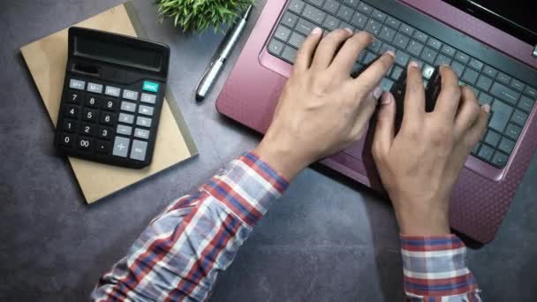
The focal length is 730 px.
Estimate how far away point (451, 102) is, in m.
0.819
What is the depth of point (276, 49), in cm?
86.0
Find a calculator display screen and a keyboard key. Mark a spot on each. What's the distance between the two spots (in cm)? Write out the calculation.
Calculator display screen: pixel (117, 53), depth ≈ 85.9 cm
Keyboard key: pixel (500, 116), depth ≈ 86.1 cm
Gap across the image ≈ 45.5 cm
Depth gap = 86.1 − 85.9 = 0.2 cm
Distance = √(gap across the image² + depth gap²) = √(45.5² + 0.2²) = 45.5 cm
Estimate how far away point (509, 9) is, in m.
0.846
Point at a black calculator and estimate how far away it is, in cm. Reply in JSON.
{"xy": [111, 98], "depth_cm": 85.8}
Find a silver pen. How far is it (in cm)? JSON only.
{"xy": [222, 56], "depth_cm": 89.3}
